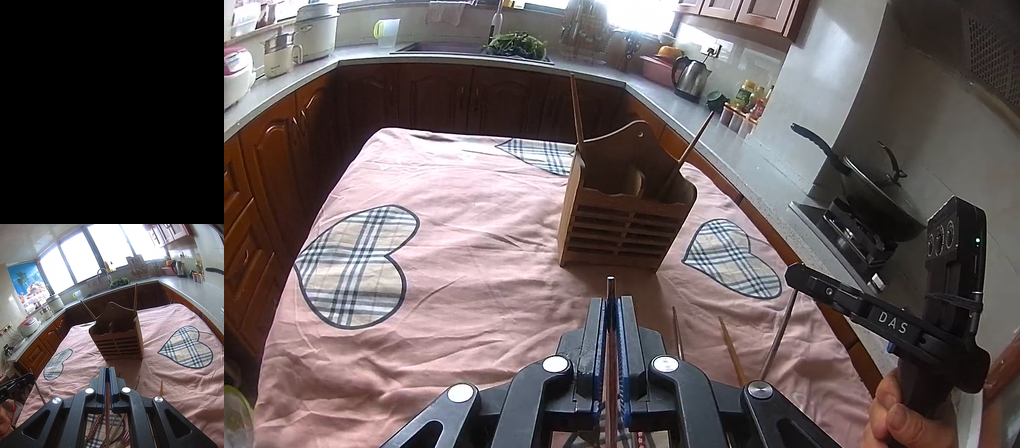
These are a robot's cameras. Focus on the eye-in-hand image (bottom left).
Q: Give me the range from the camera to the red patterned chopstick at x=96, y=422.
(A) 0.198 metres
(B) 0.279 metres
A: (A)
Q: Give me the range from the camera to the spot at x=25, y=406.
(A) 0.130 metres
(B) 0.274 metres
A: (B)
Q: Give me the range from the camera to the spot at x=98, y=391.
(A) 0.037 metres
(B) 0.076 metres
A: (B)
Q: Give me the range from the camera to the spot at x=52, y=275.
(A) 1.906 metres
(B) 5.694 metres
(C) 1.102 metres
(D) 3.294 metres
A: (A)
